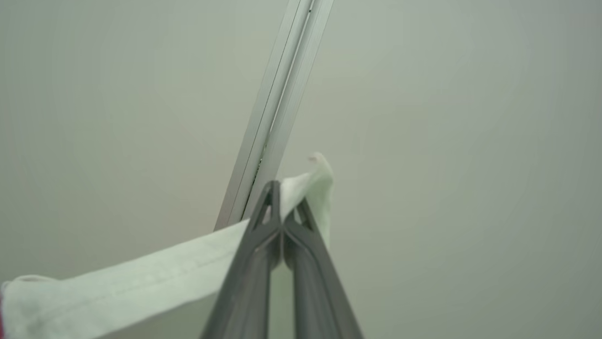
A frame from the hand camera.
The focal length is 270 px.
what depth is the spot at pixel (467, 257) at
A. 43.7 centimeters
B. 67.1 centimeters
A
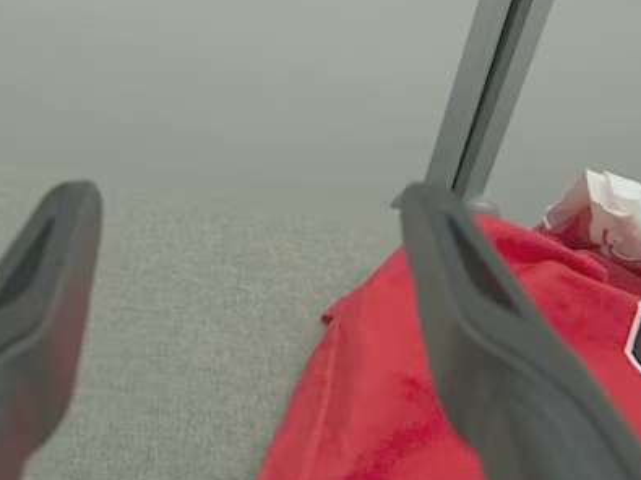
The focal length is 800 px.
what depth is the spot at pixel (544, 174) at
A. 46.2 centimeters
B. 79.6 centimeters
B
